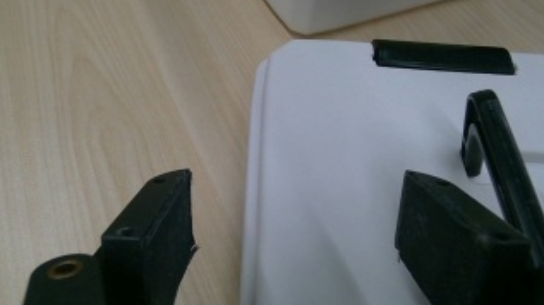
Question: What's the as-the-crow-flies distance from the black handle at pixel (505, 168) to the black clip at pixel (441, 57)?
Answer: My estimate is 9.3cm.

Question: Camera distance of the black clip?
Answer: Maybe 17.7cm.

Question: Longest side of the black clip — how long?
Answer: 7.0cm, roughly.

